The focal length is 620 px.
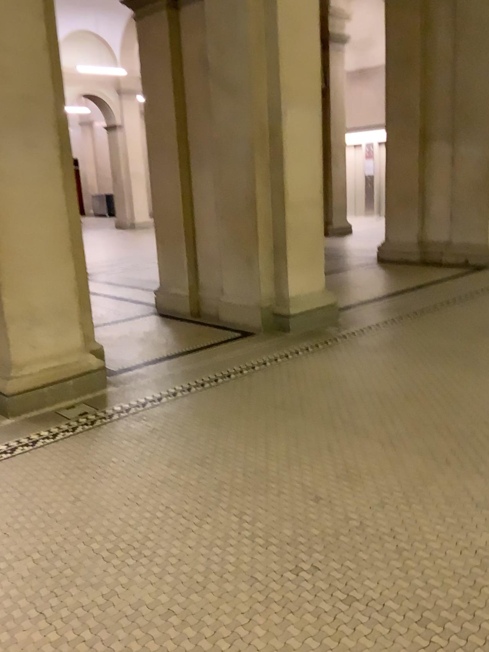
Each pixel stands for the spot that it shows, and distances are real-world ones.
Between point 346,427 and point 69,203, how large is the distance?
239cm

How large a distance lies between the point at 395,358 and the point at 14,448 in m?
2.76

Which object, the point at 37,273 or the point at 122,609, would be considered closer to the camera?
the point at 122,609

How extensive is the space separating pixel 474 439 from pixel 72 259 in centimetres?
279

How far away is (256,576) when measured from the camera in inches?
88.1

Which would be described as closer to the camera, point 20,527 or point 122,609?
point 122,609

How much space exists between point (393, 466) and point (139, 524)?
1233 millimetres

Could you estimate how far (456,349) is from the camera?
483cm

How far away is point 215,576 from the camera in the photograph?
225 centimetres

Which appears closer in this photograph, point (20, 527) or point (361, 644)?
point (361, 644)

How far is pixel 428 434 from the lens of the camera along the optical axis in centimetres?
335

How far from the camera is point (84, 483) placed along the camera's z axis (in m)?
3.00

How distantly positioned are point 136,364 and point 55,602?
108 inches

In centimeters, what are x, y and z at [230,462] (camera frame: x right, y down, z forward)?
(-7, 69, 315)

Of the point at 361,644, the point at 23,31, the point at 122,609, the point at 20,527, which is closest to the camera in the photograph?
the point at 361,644

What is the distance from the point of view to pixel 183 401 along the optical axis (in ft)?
13.1

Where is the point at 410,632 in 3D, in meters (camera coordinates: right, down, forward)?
(0.52, 0.95, 1.94)

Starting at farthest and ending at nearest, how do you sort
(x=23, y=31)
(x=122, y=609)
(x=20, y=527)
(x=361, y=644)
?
(x=23, y=31) > (x=20, y=527) > (x=122, y=609) > (x=361, y=644)

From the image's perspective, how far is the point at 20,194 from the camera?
387cm

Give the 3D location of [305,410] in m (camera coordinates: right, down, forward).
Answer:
(0.37, 0.51, 3.77)

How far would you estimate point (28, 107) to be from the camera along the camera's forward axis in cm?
382

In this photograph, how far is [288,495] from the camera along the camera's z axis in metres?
2.79

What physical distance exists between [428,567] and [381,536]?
24 centimetres
